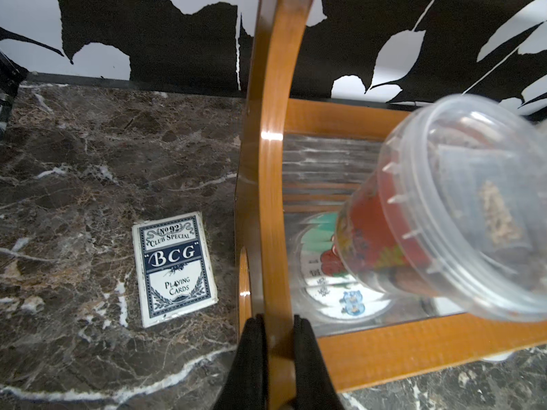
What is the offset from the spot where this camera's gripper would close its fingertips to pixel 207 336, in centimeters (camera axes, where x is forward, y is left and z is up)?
(13.5, 6.8, -7.2)

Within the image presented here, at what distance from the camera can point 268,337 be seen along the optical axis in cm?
8.0

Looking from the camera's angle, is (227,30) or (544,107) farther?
(544,107)

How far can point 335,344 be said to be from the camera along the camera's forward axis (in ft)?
0.328

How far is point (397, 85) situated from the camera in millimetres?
393

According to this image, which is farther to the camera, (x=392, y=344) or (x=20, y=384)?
(x=20, y=384)

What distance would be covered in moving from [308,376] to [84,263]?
256 millimetres

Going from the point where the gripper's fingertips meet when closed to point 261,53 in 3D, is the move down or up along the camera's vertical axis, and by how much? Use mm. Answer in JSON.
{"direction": "up", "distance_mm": 101}

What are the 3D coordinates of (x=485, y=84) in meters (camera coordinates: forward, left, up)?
(0.412, -0.401, 0.212)

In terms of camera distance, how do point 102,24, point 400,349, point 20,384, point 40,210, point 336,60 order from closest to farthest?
point 400,349
point 20,384
point 40,210
point 102,24
point 336,60

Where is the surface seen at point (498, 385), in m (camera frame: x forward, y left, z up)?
(0.268, -0.267, -0.201)

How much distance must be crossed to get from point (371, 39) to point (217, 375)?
42.5cm

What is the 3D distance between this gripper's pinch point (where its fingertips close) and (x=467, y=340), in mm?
95

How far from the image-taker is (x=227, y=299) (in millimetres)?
245

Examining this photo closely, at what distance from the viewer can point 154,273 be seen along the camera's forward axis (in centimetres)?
22.3

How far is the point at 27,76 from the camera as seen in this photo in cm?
30.4

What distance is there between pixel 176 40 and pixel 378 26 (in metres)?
0.266

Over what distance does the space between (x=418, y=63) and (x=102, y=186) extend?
0.476m

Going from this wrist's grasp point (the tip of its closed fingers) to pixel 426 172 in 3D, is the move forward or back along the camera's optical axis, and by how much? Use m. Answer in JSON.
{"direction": "back", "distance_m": 0.034}

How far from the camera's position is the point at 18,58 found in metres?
0.293

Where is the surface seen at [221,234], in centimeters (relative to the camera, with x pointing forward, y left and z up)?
(26.7, 6.0, -3.1)

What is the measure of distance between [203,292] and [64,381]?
0.124 metres

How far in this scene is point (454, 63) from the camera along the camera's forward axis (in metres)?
0.363

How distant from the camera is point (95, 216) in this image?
249mm

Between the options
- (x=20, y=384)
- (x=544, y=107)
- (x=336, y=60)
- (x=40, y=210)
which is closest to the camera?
(x=20, y=384)

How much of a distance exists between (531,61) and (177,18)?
0.569 m

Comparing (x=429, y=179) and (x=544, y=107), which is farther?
(x=544, y=107)
